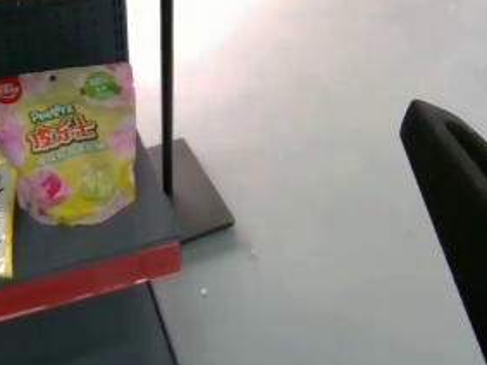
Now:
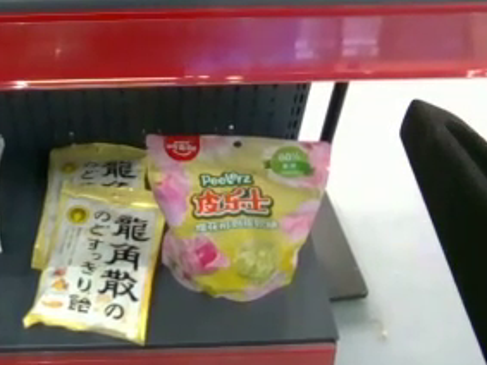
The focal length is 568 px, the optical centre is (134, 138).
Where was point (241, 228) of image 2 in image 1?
[76, 154]
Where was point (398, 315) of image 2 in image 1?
[262, 234]
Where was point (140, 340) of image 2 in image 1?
[7, 274]
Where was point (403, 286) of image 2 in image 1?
[262, 209]
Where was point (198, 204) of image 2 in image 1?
[34, 140]
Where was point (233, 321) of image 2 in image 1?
[89, 241]
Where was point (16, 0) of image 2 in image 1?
out of view
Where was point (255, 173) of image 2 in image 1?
[75, 101]
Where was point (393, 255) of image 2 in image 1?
[250, 185]
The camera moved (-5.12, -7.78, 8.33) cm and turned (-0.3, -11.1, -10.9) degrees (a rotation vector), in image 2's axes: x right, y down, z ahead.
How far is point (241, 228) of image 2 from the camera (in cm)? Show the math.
Match in image 1: (76, 154)
Lens distortion: small
With the camera's turn undone = (76, 154) rotated by (0.3, 11.1, 10.9) degrees = (184, 150)
Shift in y = 150 - 228 = -78 px
Pixels from centre = 150 - 138 = 12 px
Depth = (focal length * move down - pixels from centre * move ahead) / shift = (568 * (-7.78) - 12 * 8.33) / (-78) = (-4419.04 - 99.96) / (-78) = -4519 / (-78) = 57.9 cm
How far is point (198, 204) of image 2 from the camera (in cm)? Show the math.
Match in image 1: (34, 140)
Lens distortion: small
With the camera's turn undone = (34, 140) rotated by (0.3, 11.1, 10.9) degrees = (146, 129)
Shift in y = 129 - 204 = -75 px
Pixels from centre = 129 - 138 = -9 px
Depth = (focal length * move down - pixels from centre * move ahead) / shift = (568 * (-7.78) - (-9) * 8.33) / (-75) = (-4419.04 - (-74.97)) / (-75) = -4344.07 / (-75) = 57.9 cm
